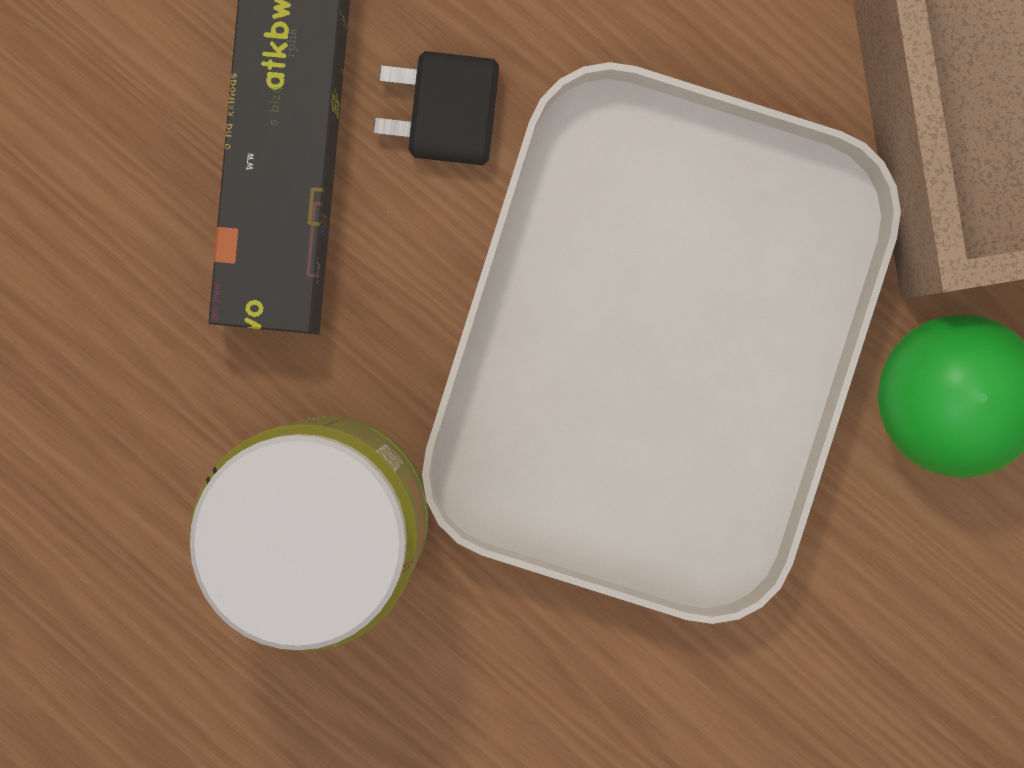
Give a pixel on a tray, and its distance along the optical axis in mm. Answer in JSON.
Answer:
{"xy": [661, 343], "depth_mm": 758}

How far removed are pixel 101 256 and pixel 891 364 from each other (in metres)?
0.334

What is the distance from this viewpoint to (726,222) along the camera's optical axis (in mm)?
757

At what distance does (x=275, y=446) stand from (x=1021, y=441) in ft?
0.965

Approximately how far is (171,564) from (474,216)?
19.7 cm

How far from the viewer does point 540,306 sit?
758 millimetres

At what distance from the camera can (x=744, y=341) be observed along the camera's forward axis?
29.83 inches

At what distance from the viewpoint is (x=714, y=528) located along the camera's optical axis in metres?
0.759

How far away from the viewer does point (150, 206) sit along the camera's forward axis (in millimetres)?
760

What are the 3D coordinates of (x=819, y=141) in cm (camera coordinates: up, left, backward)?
(10.3, -13.0, -75.5)

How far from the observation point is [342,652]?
76.3 centimetres

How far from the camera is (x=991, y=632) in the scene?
0.763 meters

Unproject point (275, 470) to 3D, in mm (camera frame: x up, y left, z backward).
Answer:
(-31, 85, -640)

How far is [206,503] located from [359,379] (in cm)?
13.6

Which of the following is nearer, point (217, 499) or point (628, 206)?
point (217, 499)

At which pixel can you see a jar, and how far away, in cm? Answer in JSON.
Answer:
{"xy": [309, 532], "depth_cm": 64.0}

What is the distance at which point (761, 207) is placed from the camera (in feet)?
2.483

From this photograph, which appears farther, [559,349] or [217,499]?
[559,349]
